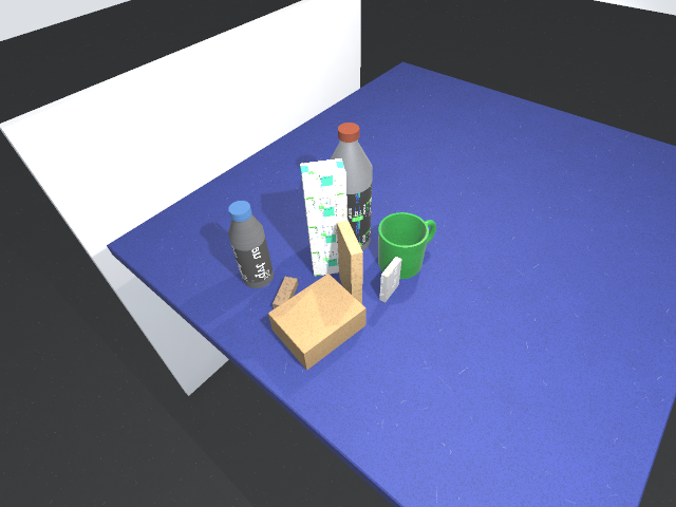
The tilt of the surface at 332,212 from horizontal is 90 degrees.
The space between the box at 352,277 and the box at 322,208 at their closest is 0.008 meters.
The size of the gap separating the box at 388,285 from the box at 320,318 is 0.048 meters.
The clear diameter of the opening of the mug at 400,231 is 0.070 meters.
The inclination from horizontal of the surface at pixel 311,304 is 0 degrees.
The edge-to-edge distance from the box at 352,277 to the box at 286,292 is 0.068 meters.
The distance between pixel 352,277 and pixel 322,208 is 0.104 meters.
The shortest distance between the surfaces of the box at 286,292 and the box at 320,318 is 0.013 meters.
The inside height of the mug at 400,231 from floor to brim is 0.072 meters.
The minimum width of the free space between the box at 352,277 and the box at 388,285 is 0.029 meters.
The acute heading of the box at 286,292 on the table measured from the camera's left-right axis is 75 degrees.
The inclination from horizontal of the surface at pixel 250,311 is 0 degrees.
